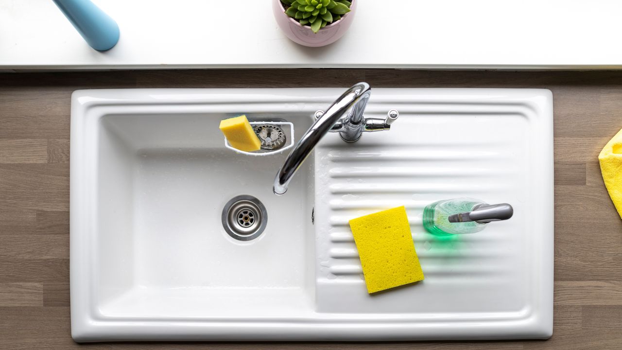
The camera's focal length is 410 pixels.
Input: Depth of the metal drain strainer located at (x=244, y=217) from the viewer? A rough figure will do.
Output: 39 in.
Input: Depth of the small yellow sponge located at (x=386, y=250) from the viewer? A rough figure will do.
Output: 33 in.
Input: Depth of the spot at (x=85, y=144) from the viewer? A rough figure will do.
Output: 34 in.
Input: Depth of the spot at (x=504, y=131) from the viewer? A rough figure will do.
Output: 34 in.
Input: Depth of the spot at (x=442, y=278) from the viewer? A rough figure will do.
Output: 33 in.
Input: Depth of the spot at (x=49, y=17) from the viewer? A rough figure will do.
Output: 34 in.
